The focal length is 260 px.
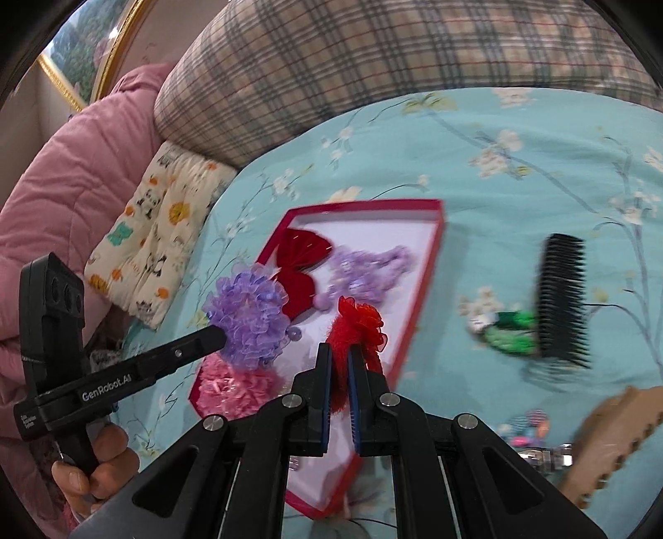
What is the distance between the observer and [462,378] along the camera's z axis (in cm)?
16.3

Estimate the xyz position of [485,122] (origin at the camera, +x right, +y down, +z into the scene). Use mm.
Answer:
(186, -202, 231)

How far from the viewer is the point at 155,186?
0.482 metres

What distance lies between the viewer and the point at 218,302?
0.178 metres

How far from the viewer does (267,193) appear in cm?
41.8

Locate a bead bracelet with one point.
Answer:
(528, 429)

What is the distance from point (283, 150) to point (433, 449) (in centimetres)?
51.7

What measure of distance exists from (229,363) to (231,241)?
312mm

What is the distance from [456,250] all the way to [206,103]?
55.8cm

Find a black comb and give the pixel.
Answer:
[561,294]

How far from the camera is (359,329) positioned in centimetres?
12.6

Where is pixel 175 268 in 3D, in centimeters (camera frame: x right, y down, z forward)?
(-35.7, -3.8, 49.0)

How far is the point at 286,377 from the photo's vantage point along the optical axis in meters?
0.232

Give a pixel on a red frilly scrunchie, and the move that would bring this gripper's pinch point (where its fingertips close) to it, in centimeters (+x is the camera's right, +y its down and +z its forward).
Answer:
(358, 321), offset (1.0, -1.9, -0.3)

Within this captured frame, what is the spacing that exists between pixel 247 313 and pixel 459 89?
401mm

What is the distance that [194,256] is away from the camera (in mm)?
495

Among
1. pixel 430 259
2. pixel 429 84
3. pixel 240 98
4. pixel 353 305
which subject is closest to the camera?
pixel 353 305

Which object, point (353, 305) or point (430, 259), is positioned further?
point (430, 259)

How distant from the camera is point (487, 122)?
0.753ft

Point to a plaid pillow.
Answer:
(373, 62)

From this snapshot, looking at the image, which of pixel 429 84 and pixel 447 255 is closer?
pixel 447 255
